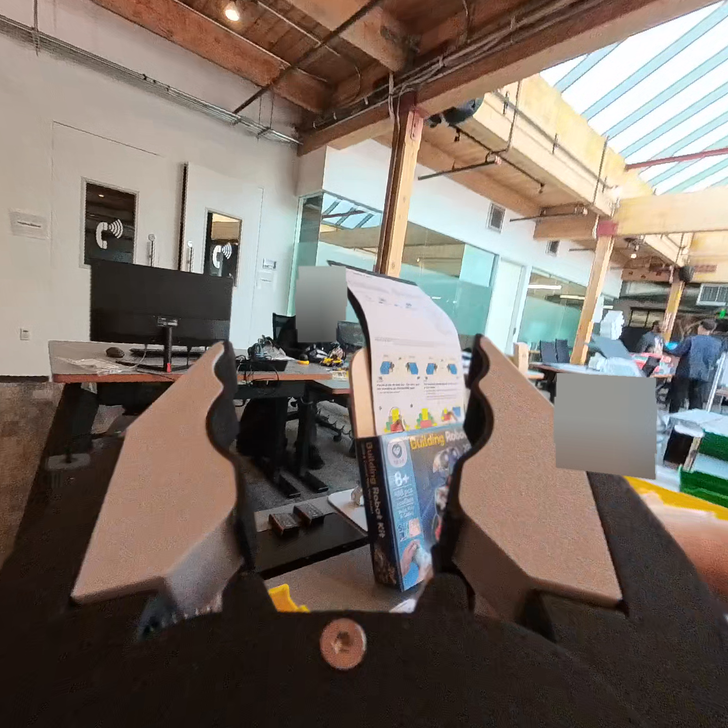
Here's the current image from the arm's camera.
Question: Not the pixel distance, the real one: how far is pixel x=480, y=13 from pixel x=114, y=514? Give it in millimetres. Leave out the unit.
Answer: 3971

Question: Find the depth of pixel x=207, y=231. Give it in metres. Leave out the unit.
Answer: 4.381

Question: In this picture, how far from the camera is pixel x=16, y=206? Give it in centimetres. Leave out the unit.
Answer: 337.9

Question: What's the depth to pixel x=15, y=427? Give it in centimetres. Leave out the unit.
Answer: 260.4

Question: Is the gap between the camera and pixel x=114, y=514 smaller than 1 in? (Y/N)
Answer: N.

